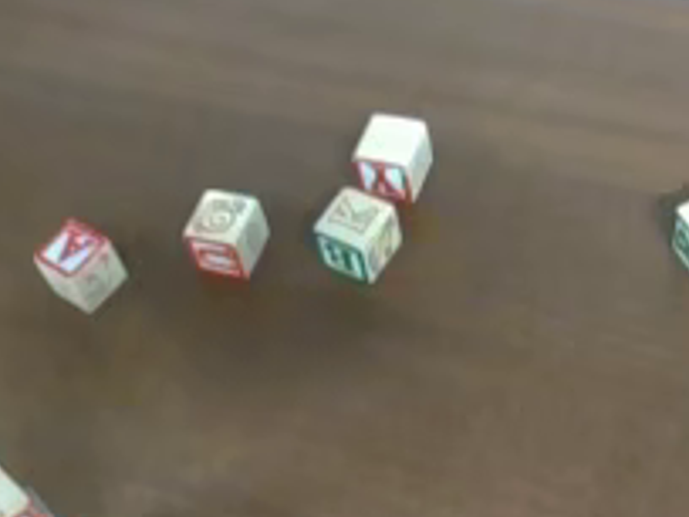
(1) Estimate how far from the lens pixel (511, 511) is.
[A] 11 inches
[B] 19 inches
Solution: [B]
(2) What's the z-distance of pixel (99, 197) from the camera?
[A] 15 inches
[B] 65 inches
[C] 25 inches
[D] 40 inches
Solution: [C]
(3) How far back from the lens is pixel (427, 217)?
[A] 23 inches
[B] 93 inches
[C] 188 inches
[D] 46 inches
Solution: [A]
(4) What's the depth to pixel (484, 130)?
[A] 40 inches
[B] 24 inches
Solution: [B]
(5) Depth of pixel (575, 234) from the viewer?
[A] 8 inches
[B] 16 inches
[C] 22 inches
[D] 11 inches
Solution: [C]
(6) Find the distance between pixel (187, 35) and the camera.
[A] 14 inches
[B] 28 inches
Solution: [B]
(7) Using depth, how far is pixel (99, 197) from pixel (187, 35)?
[A] 3 inches
[B] 5 inches
[C] 9 inches
[D] 2 inches
Solution: [B]
(8) Range to pixel (633, 339)?
[A] 20 inches
[B] 11 inches
Solution: [A]
